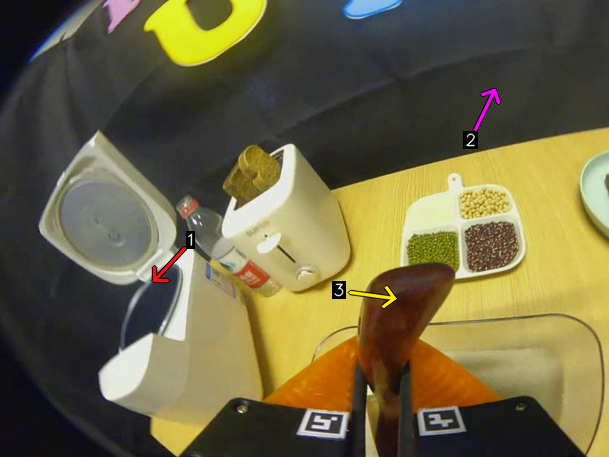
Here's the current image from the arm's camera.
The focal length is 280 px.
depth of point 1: 394 millimetres
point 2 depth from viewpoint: 363 millimetres
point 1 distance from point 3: 431 millimetres
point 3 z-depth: 74 millimetres
